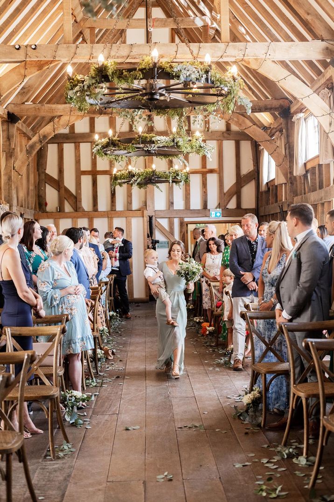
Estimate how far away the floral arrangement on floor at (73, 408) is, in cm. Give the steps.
Edges: (76, 391), (76, 427)
Actual size ≈ 32.9 cm
Size in pixels = 427 − 391 = 36 px
Focal length ≈ 550 px
Distance = focal length × actual size / size in pixels = 550 × 32.9 / 36 = 502.6 cm
